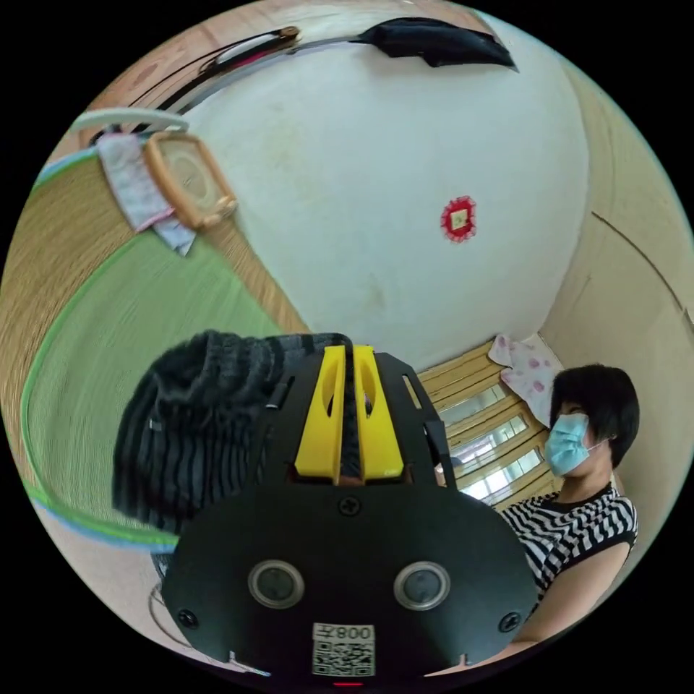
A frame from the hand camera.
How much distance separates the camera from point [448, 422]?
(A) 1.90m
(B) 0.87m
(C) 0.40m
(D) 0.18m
A
